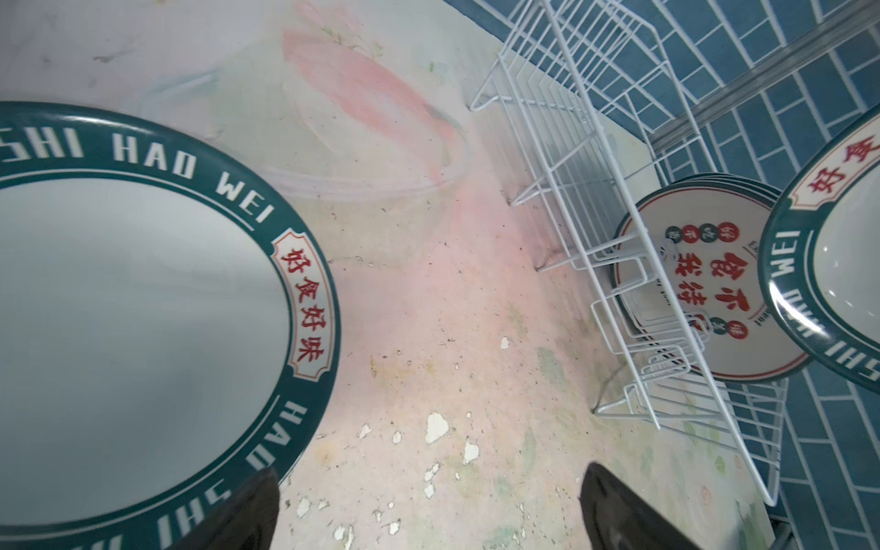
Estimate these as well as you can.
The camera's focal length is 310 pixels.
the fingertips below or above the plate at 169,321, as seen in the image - Below
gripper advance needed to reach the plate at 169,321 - 6.5 cm
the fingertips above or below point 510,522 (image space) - Above
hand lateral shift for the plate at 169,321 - Left by 11.9 cm
